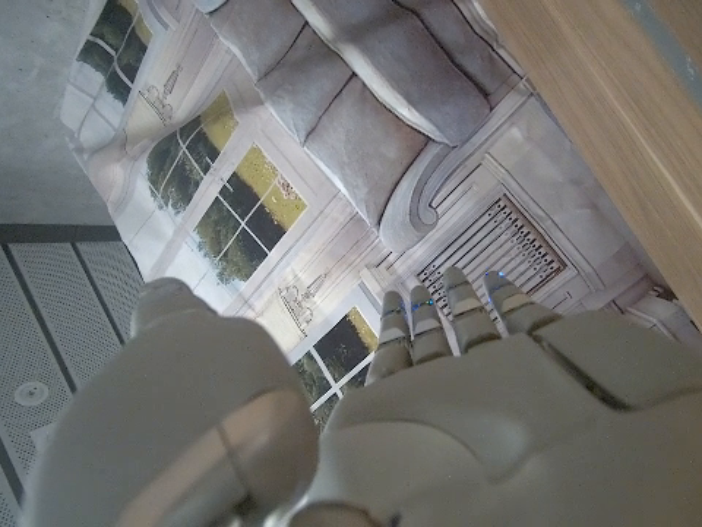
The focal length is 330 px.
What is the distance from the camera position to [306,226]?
2.119ft

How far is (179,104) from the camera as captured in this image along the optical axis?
801mm

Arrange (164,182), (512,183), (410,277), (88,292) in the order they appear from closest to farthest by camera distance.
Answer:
(512,183), (410,277), (164,182), (88,292)

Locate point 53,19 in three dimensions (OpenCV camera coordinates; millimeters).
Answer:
(-744, -564, 919)

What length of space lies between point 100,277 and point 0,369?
44.2 centimetres

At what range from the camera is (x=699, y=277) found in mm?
335

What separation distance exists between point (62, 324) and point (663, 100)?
173.2cm

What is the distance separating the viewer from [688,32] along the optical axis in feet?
0.609

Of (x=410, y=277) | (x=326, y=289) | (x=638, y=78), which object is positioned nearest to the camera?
(x=638, y=78)

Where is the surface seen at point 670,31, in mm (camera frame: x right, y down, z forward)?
(208, -139, 197)

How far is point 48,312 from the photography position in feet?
4.302

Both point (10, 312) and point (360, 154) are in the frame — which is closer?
point (360, 154)

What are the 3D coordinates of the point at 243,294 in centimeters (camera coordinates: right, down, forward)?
(-22.7, 6.3, 72.4)

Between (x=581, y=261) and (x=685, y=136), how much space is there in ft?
0.827

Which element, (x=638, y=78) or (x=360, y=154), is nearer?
(x=638, y=78)

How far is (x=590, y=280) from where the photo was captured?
17.77 inches

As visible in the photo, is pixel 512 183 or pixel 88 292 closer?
pixel 512 183

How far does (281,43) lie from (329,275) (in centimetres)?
44.0

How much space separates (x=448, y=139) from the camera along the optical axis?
0.522 meters

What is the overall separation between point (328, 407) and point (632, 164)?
58.3 cm

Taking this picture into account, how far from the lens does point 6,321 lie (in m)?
1.221

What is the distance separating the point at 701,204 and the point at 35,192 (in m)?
1.835

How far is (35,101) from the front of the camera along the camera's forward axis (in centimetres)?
106.4
